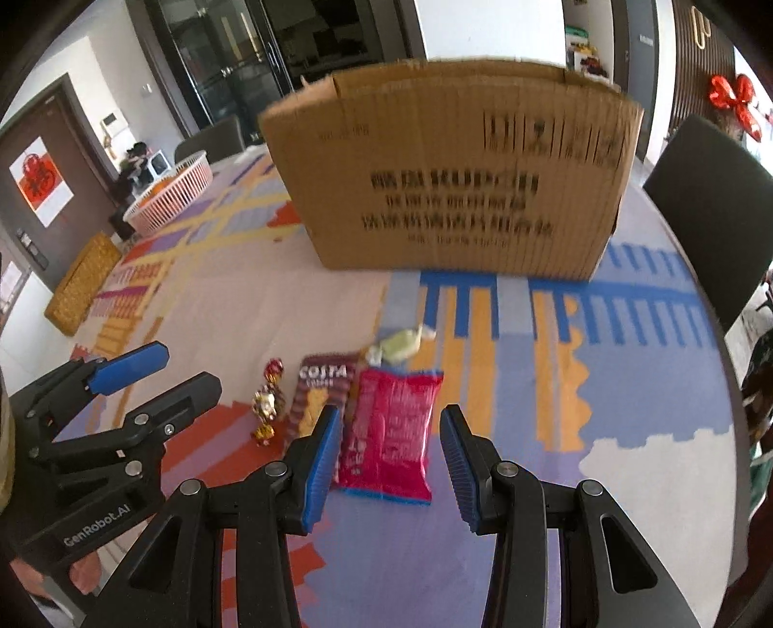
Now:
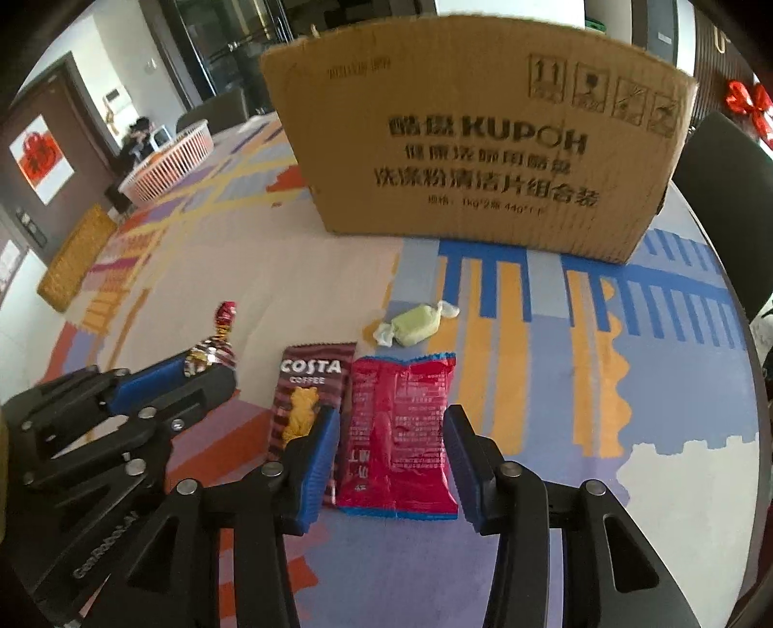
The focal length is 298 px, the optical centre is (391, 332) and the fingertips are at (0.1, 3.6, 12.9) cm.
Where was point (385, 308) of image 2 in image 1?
[375, 333]
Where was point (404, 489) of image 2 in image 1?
[391, 475]
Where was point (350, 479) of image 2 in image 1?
[349, 464]
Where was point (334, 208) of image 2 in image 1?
[329, 248]
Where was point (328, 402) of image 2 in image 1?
[335, 401]
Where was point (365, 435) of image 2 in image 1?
[364, 430]
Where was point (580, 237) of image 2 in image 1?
[543, 262]
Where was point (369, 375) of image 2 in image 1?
[373, 382]
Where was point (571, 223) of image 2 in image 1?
[533, 251]
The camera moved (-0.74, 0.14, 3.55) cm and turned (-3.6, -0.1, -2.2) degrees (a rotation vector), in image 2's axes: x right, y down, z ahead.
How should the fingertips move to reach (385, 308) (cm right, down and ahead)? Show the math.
In image 1: (375, 333)
Lens distortion: small
With the camera's turn undone = (375, 333) rotated by (3.6, 0.1, 2.2) degrees = (376, 314)
Shift in x = 376 − 385 = -9 px, too small to triangulate
Depth by eye ≈ 18.4 cm
Right of the camera = (x − centre x) × depth / focal length = (385 − 391) × 18.4 / 298 = -0.4 cm
Down from the camera = (y − centre y) × depth / focal length = (308 − 332) × 18.4 / 298 = -1.5 cm
Offset = (right, down, depth) − fingertips = (-0.4, -1.5, 18.4) − (0.1, 3.6, 12.9) = (-0.5, -5.1, 5.5) cm
Would the fingertips close on that exact spot? no
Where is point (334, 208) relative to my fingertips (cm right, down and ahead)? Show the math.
In image 1: (329, 248)
Lens distortion: too large to triangulate
Depth by eye ≈ 19.6 cm
Right of the camera ≈ -4.1 cm
Down from the camera ≈ -8.8 cm
Offset = (right, down, depth) − fingertips = (-4.1, -8.8, 19.6) − (0.1, 3.6, 12.9) = (-4.2, -12.4, 6.7) cm
Would the fingertips close on that exact spot? no
